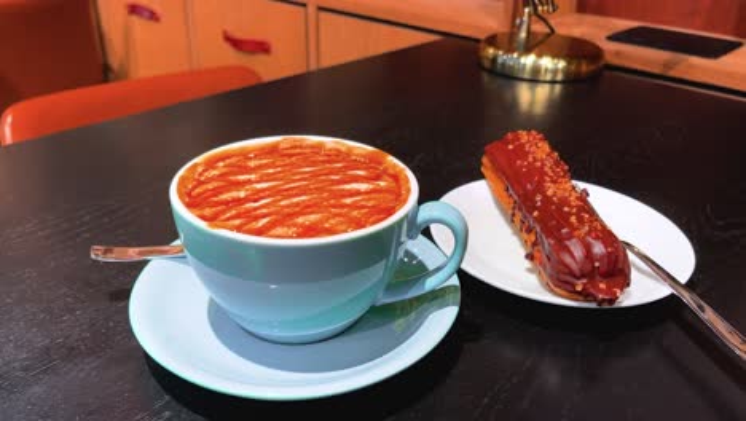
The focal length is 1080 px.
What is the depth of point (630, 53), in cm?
98.3
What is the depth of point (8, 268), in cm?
56.8
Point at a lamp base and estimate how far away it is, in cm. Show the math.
Position in the image: (541, 56)
Edges: (480, 53), (603, 59)
Apparent span = sqrt((603 - 480)^2 + (59 - 53)^2) = 123 px
Real span ≈ 10.7 cm
Distance from the camera = focal length * real span / apparent span = 1080 * 10.7 / 123 = 94.0 cm
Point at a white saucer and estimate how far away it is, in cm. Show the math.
Position in the image: (273, 364)
Edges: (136, 335), (442, 338)
Apparent span = sqrt((442 - 136)^2 + (338 - 335)^2) = 306 px
Real span ≈ 14.1 cm
Distance from the camera = focal length * real span / apparent span = 1080 * 14.1 / 306 = 49.8 cm
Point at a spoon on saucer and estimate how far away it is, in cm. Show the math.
Position in the image: (134, 252)
Edges: (91, 254), (182, 251)
Apparent span = sqrt((182 - 91)^2 + (254 - 251)^2) = 91 px
Real span ≈ 4.7 cm
Distance from the camera = focal length * real span / apparent span = 1080 * 4.7 / 91 = 55.8 cm
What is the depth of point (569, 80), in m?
0.934
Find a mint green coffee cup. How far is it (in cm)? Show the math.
Position in the image: (313, 267)
Edges: (195, 270), (463, 257)
Apparent span = sqrt((463 - 195)^2 + (270 - 257)^2) = 268 px
Real span ≈ 11.9 cm
Distance from the camera = focal length * real span / apparent span = 1080 * 11.9 / 268 = 48.0 cm
